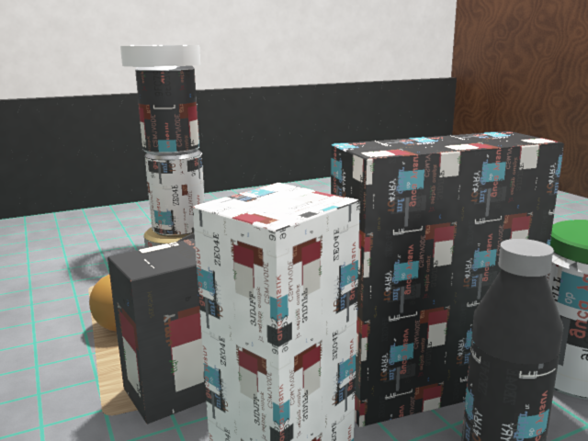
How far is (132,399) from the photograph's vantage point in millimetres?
456

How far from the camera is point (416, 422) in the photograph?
0.43m

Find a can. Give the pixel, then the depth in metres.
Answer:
(167,109), 0.691 metres

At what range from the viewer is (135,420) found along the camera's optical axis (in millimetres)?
438

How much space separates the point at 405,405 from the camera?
1.426ft

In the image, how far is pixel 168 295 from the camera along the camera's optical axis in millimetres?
414

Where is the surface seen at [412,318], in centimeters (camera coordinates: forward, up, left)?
(41.2, -7.2, -8.7)

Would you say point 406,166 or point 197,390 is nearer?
point 406,166

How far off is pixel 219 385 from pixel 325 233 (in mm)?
123

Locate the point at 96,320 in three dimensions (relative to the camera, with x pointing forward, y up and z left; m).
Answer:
(0.555, -0.099, 0.197)

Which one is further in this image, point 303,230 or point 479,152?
point 479,152

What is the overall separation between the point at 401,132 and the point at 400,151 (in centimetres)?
90.2

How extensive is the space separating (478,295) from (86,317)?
40.9cm

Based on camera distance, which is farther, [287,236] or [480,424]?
[480,424]

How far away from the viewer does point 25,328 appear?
582 millimetres

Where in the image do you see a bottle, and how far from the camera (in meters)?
(514, 349), 0.333 meters

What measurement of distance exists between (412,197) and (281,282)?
13.2cm

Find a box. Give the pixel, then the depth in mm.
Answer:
(159, 328), 417 mm

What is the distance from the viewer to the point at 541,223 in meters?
0.43

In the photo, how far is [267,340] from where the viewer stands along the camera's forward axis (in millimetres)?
310
